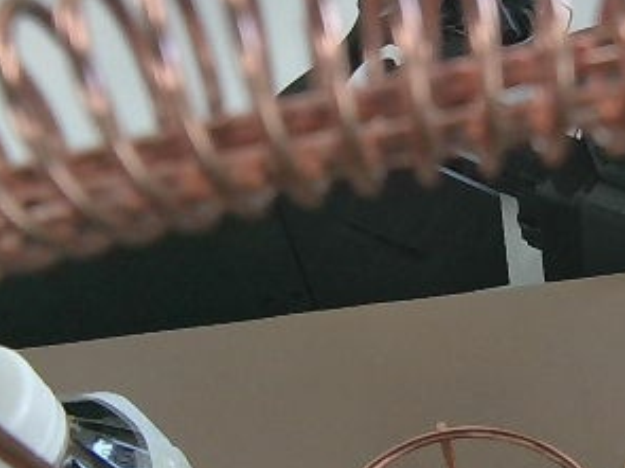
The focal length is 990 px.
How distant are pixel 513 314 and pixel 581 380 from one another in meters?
0.045

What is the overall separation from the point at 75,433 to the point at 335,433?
0.212 meters

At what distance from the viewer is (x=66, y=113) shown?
762 mm

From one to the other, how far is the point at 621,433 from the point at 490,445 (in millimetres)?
54

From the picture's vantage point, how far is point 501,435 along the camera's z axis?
0.282 meters

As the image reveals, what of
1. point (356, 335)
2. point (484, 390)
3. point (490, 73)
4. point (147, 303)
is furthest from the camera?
point (147, 303)

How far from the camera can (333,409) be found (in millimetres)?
427

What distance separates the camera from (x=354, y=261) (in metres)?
0.513

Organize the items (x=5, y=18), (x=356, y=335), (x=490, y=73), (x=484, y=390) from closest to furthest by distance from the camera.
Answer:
(x=490, y=73)
(x=5, y=18)
(x=484, y=390)
(x=356, y=335)

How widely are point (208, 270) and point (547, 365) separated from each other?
18.5 cm

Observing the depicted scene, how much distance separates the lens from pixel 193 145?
73 millimetres

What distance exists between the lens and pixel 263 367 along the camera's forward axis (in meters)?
0.450

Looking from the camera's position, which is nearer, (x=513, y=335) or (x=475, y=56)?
(x=475, y=56)

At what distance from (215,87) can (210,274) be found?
1.309ft

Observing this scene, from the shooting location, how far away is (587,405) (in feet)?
1.308

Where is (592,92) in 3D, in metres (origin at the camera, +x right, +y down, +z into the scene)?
(0.021, -0.011, 0.072)

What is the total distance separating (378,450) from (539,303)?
9.8 cm

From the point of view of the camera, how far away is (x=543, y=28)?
0.074 metres

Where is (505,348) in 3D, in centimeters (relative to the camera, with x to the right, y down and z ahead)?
(8.4, 5.0, 42.5)

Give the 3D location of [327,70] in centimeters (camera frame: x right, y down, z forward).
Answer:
(0.1, -1.2, 7.5)

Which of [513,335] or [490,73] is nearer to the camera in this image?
[490,73]

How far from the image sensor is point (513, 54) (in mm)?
73

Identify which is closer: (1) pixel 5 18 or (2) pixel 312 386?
(1) pixel 5 18
